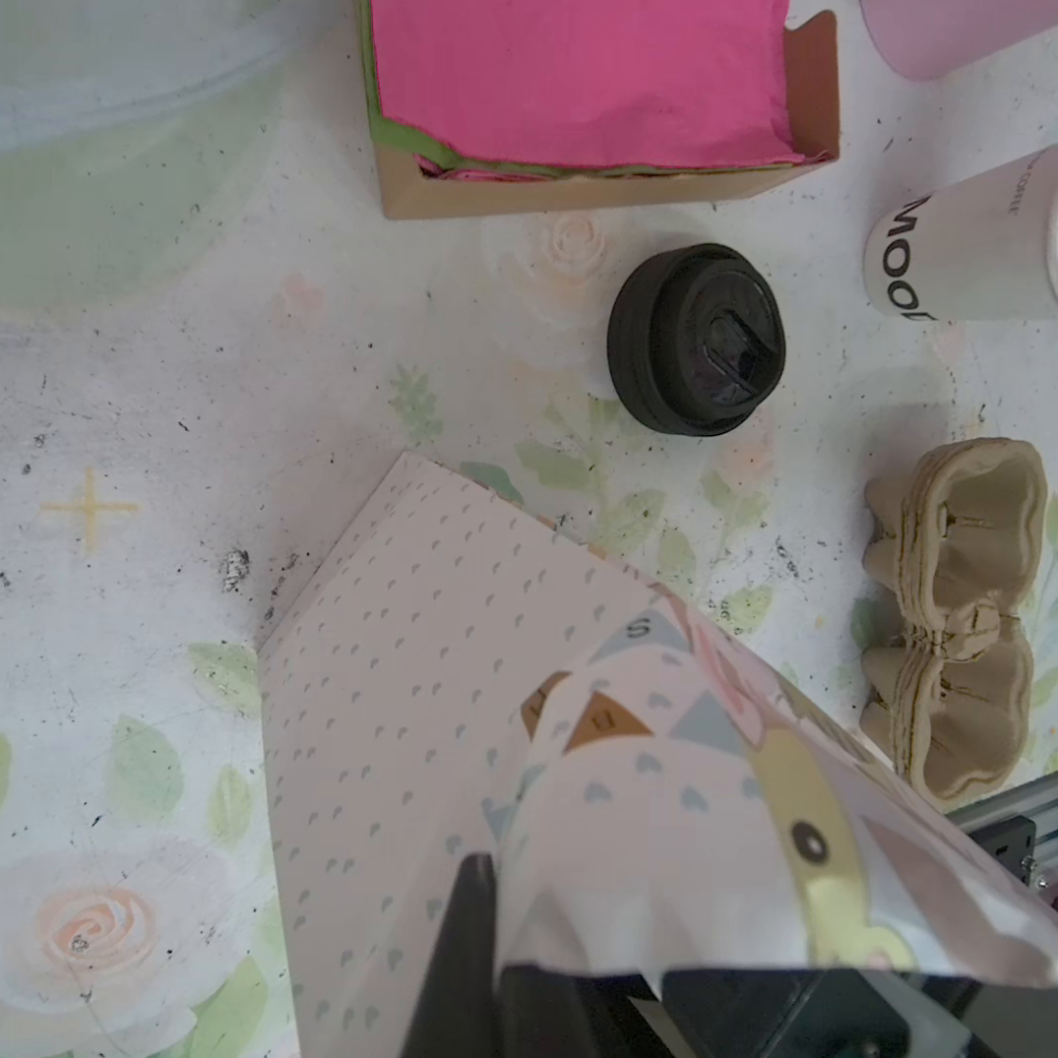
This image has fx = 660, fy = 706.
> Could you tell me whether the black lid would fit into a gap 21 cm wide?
Yes
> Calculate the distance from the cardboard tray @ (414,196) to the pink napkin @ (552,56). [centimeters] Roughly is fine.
8
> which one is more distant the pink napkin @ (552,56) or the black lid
black lid
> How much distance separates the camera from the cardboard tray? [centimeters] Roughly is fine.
26
